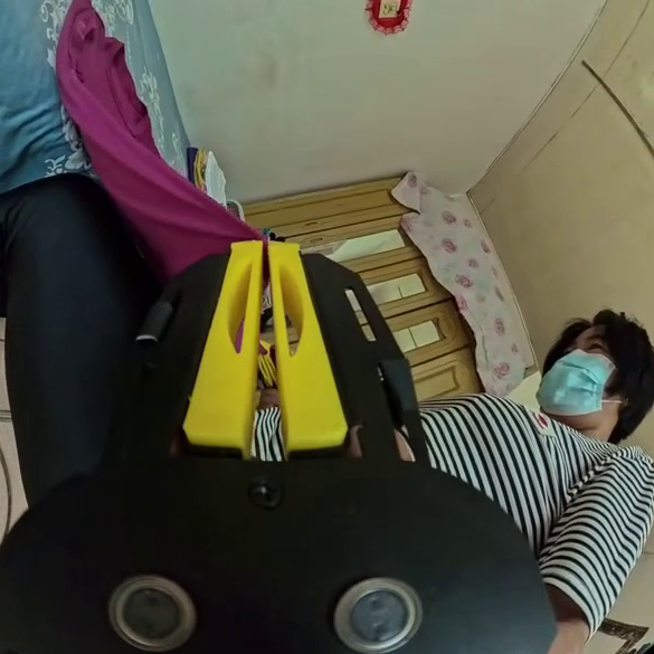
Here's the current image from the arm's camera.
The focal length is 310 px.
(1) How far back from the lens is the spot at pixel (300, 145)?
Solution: 200.8 centimeters.
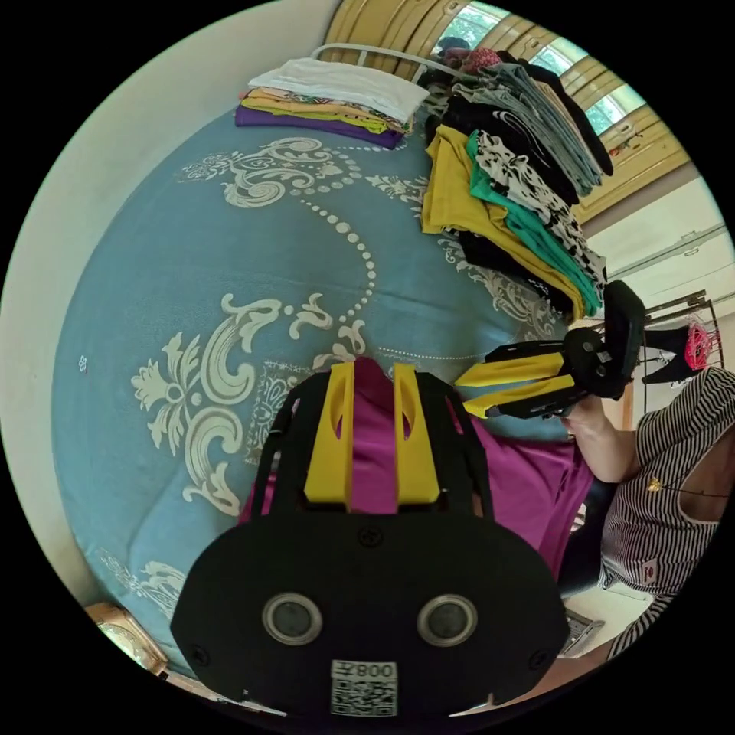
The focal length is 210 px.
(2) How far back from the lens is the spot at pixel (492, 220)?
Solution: 24.9 centimeters.
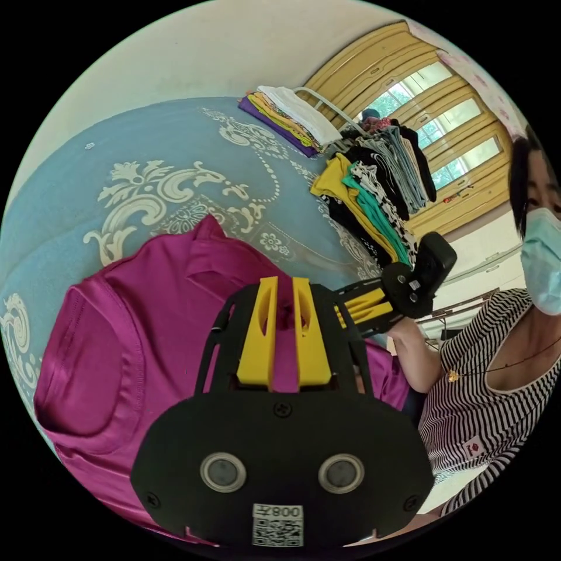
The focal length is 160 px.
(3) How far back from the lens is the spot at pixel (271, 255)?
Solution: 28.2 centimeters.
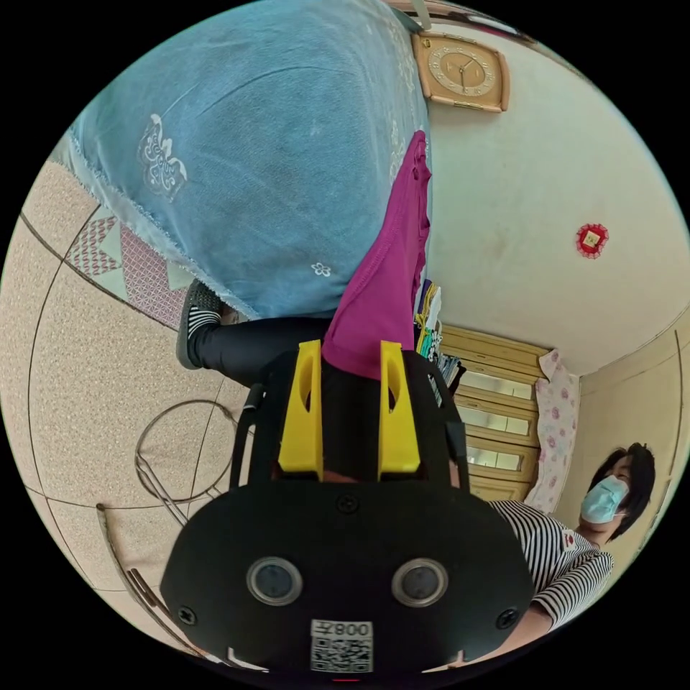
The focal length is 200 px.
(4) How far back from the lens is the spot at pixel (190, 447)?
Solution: 62.7 centimeters.
